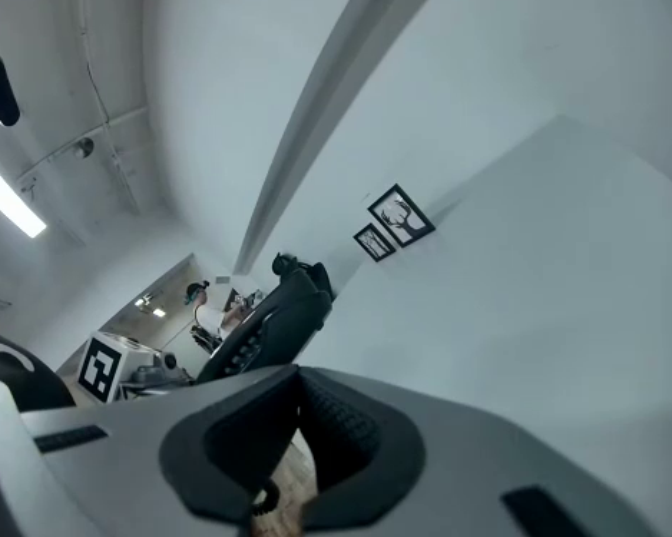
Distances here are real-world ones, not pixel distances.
Query: Judging from the image, how far is pixel (154, 363) from pixel (469, 257)?
Result: 561 mm
Query: What's the depth of pixel (154, 363) in this frame?
Result: 179 mm
Query: Please estimate how far pixel (218, 254) lies from pixel (121, 168).
Result: 1585 mm
Query: What's nearer the camera in this picture, pixel (274, 340) or pixel (218, 254)?
Result: pixel (274, 340)
